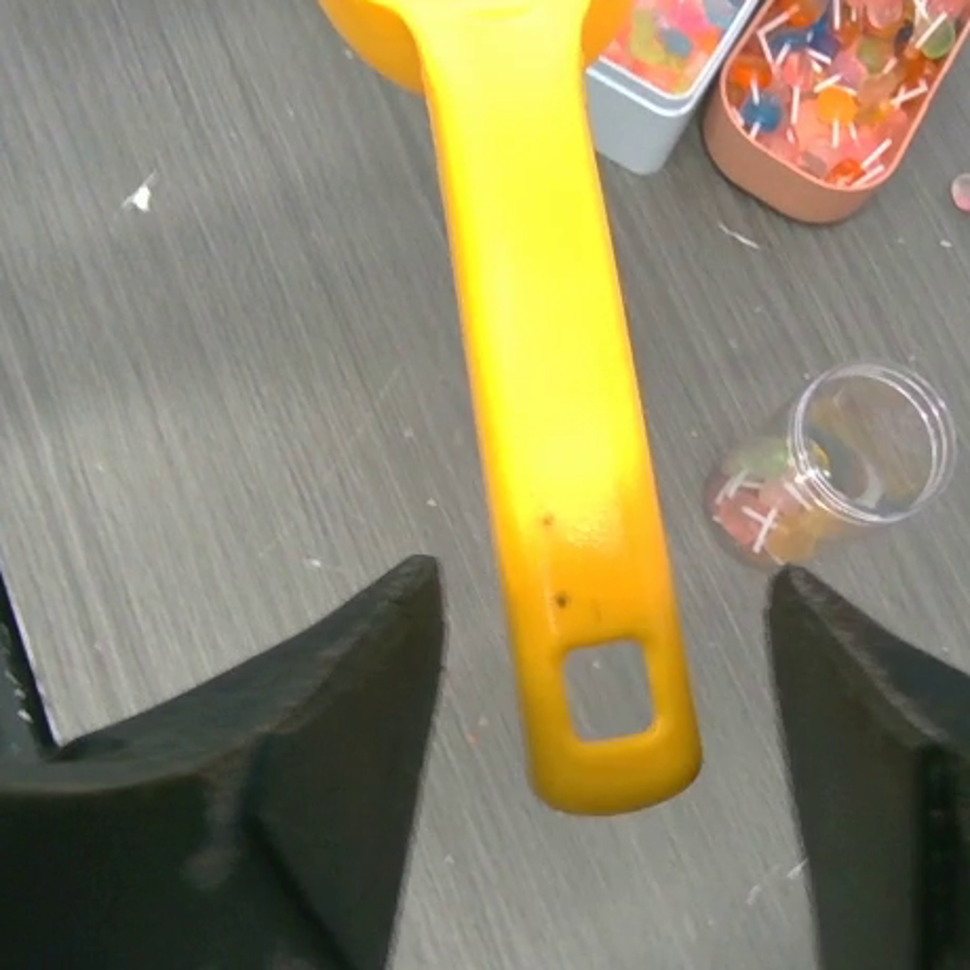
Measured from the camera, the farther of the yellow scoop and the cup at (871, 469) is the cup.
A grasp on the cup at (871, 469) requires a jaw opening of about 6 centimetres.
